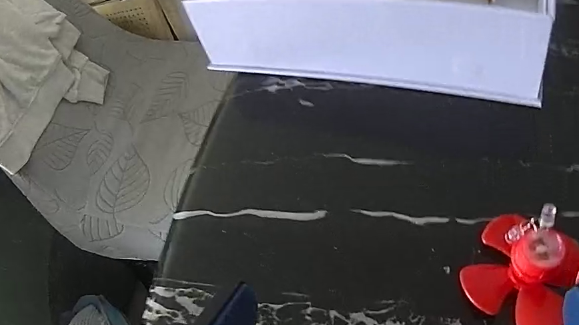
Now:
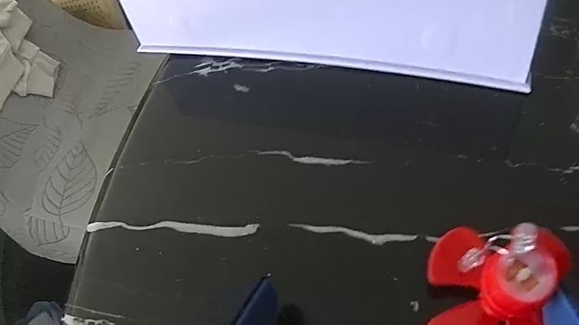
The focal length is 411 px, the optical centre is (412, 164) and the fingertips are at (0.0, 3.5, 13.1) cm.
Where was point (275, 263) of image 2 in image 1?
[337, 241]
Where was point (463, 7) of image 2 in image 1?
[484, 41]
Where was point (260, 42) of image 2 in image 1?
[318, 64]
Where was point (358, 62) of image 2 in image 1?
[401, 82]
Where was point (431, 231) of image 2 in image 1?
[461, 215]
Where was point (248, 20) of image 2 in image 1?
[310, 48]
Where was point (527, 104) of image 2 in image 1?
[539, 117]
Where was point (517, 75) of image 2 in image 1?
[530, 93]
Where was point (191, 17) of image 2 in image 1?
[259, 44]
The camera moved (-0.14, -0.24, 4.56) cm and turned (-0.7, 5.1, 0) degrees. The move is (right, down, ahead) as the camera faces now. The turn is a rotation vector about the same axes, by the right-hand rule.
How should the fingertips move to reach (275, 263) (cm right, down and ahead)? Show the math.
Same point in image 1: (337, 241)
Lens distortion: too large to triangulate
Depth by eye: about 13.5 cm
Right of the camera: about -4.8 cm
Down from the camera: about 3.5 cm
From the fingertips = (right, down, depth) - fingertips = (-4.8, 3.5, 13.5) - (0.0, 3.5, 13.1) = (-4.8, 0.0, 0.4) cm
Between the fingers? maybe
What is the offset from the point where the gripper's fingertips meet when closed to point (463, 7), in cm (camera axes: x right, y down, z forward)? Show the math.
Same point in image 1: (484, 41)
Lens distortion: too large to triangulate
Depth by eye: about 15.2 cm
Right of the camera: about 2.0 cm
Down from the camera: about -6.2 cm
From the fingertips = (right, down, depth) - fingertips = (2.0, -6.2, 15.2) - (0.0, 3.5, 13.1) = (2.0, -9.7, 2.1) cm
Between the fingers? no
